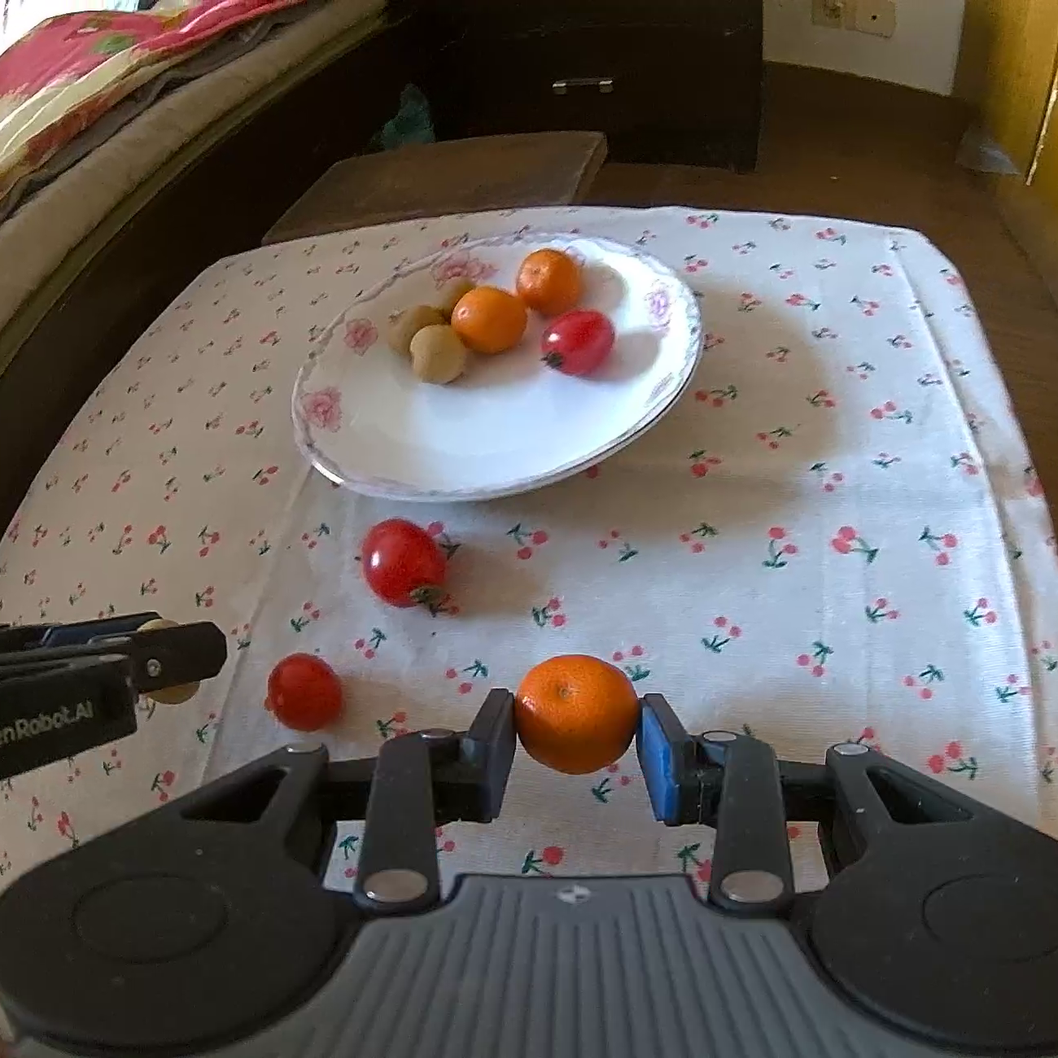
Question: In top-left-origin pixel coordinates, is the y of the smaller tomato located at column 303, row 692 minus the y of the small tomato located at column 578, row 343 negative or positive?
Answer: positive

Question: Counting the small tomato located at column 578, row 343 and the smaller tomato located at column 303, row 692, how many lie further right in the image than the smaller tomato located at column 303, row 692: one or none?
Answer: one

Question: Starting at the large tomato located at column 403, row 562 in the picture, which horizontal direction leads away from the orange located at column 578, row 714, right or left?
Answer: left

Question: If you ran np.flipud on the photo, which side would the smaller tomato located at column 303, row 692 appear on, left or right?
Answer: left

Question: If someone denied that the small tomato located at column 578, row 343 is nearer the camera than the orange located at column 578, row 714, would they be wrong or right?
Answer: right

